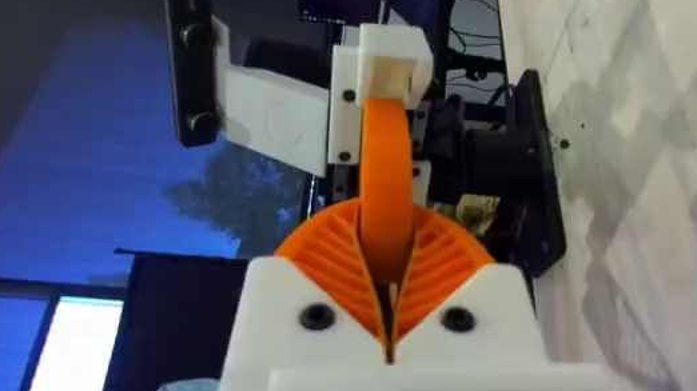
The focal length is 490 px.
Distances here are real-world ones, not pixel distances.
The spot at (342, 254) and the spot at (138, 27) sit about 306 centimeters from each other.
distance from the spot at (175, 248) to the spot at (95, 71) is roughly 111 centimeters
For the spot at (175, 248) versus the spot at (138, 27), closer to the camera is the spot at (175, 248).
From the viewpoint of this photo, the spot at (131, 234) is 241 centimeters away.
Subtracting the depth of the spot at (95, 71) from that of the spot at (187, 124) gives -234 centimeters.
